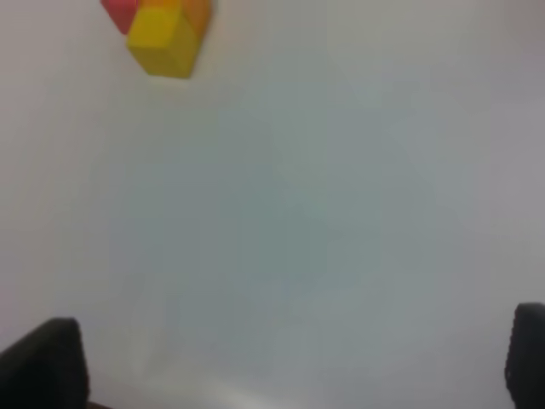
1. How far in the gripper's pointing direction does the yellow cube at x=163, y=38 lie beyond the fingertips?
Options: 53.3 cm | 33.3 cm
33.3 cm
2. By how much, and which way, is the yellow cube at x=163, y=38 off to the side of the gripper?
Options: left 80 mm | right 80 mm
left 80 mm
